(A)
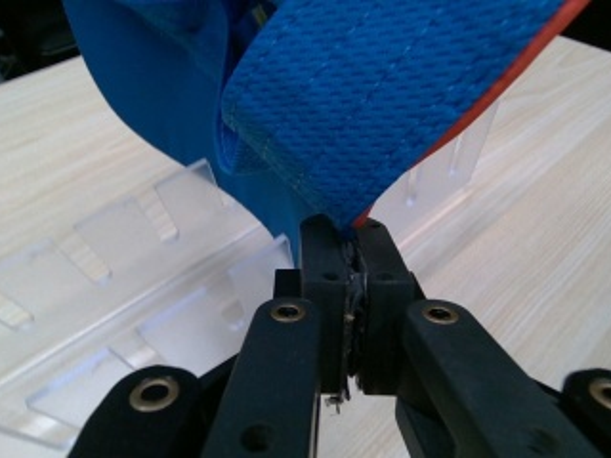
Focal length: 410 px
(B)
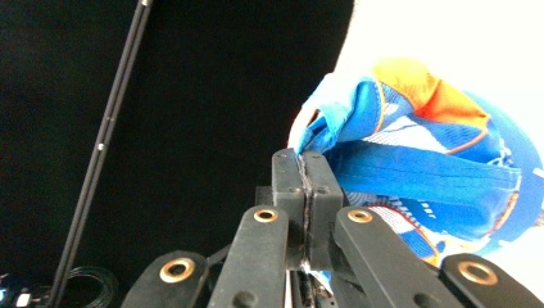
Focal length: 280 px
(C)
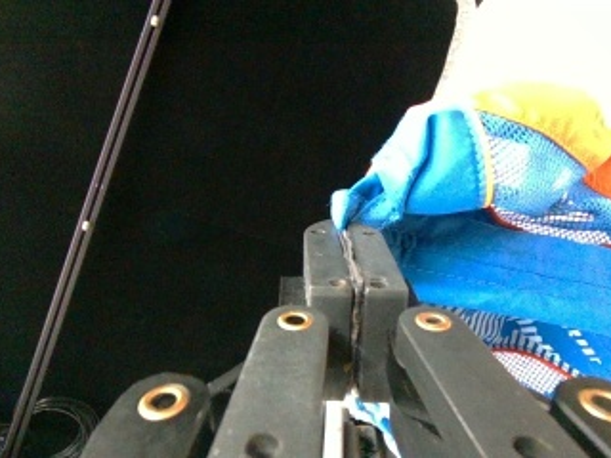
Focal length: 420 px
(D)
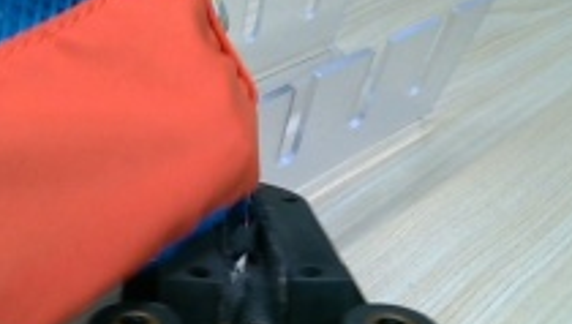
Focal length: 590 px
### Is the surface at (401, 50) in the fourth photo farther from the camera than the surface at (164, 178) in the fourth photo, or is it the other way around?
Farther: the surface at (401, 50) in the fourth photo

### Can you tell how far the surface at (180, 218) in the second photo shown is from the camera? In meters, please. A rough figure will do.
1.24 m.

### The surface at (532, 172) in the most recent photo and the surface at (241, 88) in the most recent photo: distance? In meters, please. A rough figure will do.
~0.24 m

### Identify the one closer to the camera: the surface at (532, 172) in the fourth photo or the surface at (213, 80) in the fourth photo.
I'd say the surface at (213, 80) in the fourth photo.

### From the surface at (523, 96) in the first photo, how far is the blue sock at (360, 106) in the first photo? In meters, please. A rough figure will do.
Straight line: 0.34 m.

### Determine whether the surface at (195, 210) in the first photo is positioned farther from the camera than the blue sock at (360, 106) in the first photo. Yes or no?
yes

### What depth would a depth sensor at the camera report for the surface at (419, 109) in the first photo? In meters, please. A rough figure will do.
Around 0.08 m.

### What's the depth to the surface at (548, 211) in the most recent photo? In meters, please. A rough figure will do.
0.29 m.

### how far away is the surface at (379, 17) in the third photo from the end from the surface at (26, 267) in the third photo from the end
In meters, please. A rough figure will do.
roughly 1.44 m

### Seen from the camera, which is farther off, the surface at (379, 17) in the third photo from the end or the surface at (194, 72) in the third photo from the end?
That would be the surface at (194, 72) in the third photo from the end.

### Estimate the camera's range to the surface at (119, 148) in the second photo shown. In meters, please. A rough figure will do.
Approximately 1.06 m.

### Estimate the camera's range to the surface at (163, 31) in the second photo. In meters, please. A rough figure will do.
I'd say 1.00 m.

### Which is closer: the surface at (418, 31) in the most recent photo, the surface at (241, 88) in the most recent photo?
The surface at (241, 88) in the most recent photo is closer to the camera.

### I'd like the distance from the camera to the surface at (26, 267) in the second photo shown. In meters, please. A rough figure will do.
Roughly 1.06 m from the viewpoint.

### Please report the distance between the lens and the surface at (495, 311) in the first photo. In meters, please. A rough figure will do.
The depth is 0.23 m.

